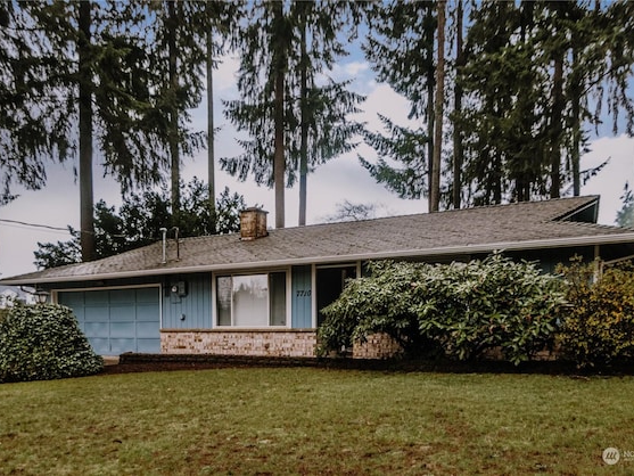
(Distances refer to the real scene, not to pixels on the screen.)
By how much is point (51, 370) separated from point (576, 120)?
14632mm

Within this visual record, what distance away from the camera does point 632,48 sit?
13.1 meters

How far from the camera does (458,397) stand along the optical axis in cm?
573

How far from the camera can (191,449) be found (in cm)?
419

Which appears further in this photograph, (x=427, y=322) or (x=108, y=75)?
(x=108, y=75)

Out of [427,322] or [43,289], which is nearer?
[427,322]

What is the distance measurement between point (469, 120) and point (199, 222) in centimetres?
1047

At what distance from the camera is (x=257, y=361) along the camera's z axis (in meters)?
10.1

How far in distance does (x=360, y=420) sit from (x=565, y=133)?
40.9ft

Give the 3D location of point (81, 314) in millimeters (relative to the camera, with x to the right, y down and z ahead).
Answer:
(-6553, 2138, 13936)

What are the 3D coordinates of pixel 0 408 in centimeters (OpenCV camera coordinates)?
(-397, 214, 630)

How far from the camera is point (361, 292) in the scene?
8.70 m

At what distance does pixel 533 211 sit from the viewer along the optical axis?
10.9 meters

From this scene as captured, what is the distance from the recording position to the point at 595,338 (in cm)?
700

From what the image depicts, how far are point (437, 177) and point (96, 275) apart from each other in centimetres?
1120

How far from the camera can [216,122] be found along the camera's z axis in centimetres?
2192

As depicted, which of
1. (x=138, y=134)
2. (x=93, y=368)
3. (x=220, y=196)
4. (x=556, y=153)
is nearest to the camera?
(x=93, y=368)

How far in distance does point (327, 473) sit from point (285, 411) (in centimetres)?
198

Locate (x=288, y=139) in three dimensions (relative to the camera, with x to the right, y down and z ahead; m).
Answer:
(-1.17, -4.05, 20.51)

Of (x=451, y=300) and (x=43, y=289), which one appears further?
(x=43, y=289)

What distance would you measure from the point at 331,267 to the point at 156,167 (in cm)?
1067

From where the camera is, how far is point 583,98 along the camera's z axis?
14.9 metres

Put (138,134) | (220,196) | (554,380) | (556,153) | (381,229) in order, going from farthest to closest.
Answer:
(220,196) > (138,134) > (556,153) > (381,229) > (554,380)
